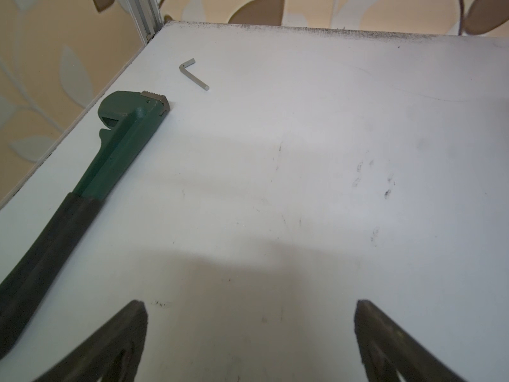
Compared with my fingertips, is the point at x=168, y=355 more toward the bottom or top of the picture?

bottom

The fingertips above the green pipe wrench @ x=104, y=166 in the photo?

no

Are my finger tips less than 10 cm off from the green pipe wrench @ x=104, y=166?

no

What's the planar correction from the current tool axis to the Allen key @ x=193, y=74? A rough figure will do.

left 7 cm; up 9 cm

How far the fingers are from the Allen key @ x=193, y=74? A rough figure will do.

about 27 cm

